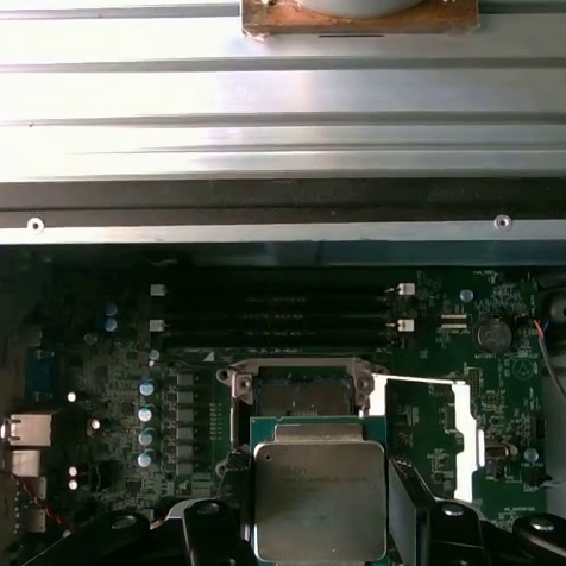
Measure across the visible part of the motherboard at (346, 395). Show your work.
Physical span ≈ 30.3 cm
Opposite edges: (26, 391), (541, 399)
Apparent span = sqrt((541 - 26)^2 + (399 - 391)^2) = 515 px
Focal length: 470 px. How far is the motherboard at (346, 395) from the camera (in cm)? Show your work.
Depth = focal length * physical span / apparent span = 470 * 30.3 / 515 = 27.7 cm
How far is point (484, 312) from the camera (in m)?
0.282
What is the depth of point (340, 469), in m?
0.145
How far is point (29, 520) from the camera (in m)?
0.262
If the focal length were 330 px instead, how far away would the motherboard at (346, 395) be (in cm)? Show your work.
Depth = focal length * physical span / apparent span = 330 * 30.3 / 515 = 19.4 cm
